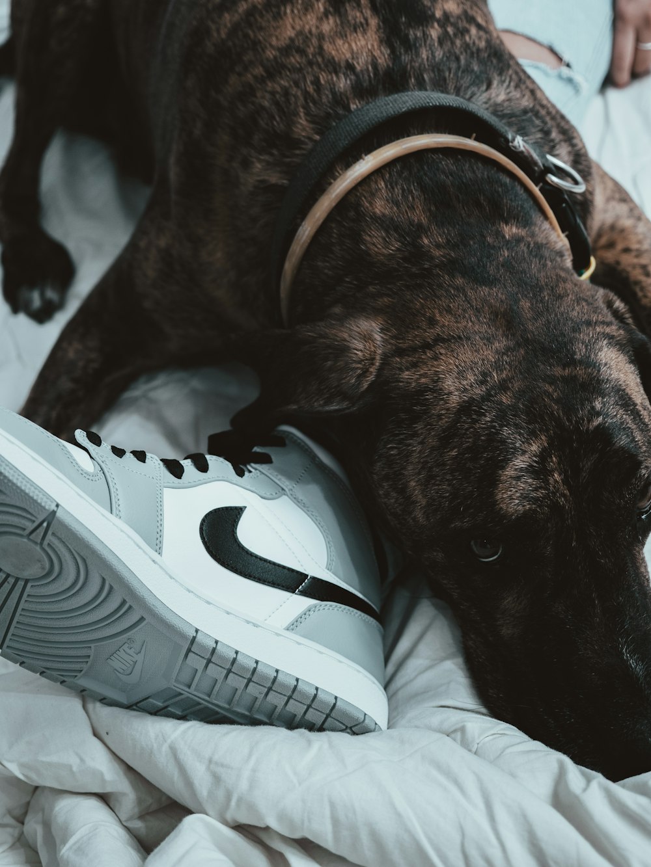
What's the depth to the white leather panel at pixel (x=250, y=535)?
74.7 centimetres
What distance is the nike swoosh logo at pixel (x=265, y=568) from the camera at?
73.7 centimetres
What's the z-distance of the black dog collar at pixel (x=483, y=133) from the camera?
83.4 centimetres
